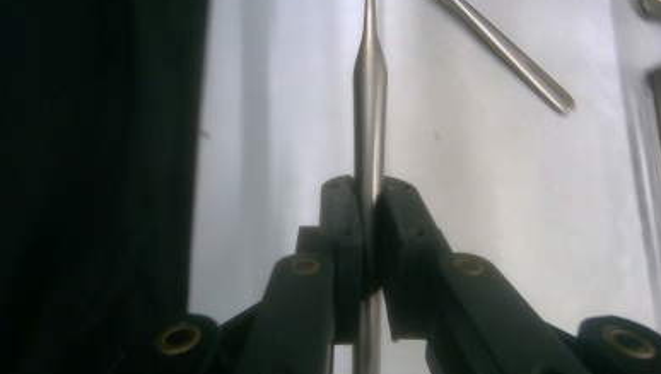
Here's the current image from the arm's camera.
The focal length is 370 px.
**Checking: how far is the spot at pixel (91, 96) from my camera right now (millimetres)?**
141 millimetres

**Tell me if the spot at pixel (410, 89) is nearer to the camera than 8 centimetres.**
No

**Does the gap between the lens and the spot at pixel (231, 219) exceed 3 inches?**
Yes

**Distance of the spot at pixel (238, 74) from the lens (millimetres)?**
149 millimetres

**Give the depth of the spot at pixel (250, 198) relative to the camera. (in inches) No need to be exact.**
6 inches

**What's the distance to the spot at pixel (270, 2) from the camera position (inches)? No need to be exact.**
6 inches

